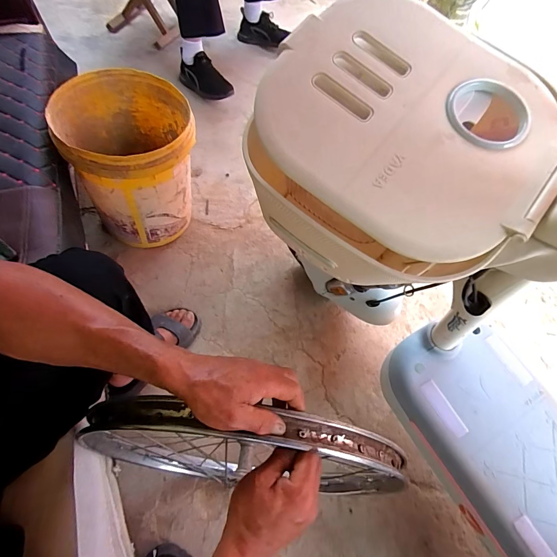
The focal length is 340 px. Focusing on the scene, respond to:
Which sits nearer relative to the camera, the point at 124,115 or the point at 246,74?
the point at 124,115

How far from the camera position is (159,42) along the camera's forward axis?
4.818ft

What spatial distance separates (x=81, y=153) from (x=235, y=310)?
0.532 meters

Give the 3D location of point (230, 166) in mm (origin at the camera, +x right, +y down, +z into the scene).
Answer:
(-172, -402, 1221)

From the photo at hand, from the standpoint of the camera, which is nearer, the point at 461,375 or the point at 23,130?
the point at 461,375

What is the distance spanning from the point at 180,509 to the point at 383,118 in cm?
83.3

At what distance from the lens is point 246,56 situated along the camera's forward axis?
1501 mm

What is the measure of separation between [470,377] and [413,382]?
0.108 metres

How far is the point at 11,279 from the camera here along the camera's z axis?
13.42 inches

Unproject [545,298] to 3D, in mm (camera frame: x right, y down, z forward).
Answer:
(914, 69, 1166)

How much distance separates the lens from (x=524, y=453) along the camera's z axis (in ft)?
1.942

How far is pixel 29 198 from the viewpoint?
0.653 meters

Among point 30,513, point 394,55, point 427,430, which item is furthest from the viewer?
point 427,430

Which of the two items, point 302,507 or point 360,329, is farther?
point 360,329

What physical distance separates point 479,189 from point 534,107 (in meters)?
0.126

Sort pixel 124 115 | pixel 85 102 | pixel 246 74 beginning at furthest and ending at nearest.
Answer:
pixel 246 74 > pixel 124 115 > pixel 85 102

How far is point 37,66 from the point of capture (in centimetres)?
85.3

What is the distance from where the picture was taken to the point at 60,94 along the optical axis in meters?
0.786

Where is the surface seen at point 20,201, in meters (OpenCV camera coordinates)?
(-0.500, -0.149, 0.659)

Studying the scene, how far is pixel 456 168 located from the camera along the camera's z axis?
0.352 meters

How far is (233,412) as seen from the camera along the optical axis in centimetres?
33.3

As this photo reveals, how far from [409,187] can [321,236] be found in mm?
100

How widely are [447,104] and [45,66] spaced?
98.5 centimetres
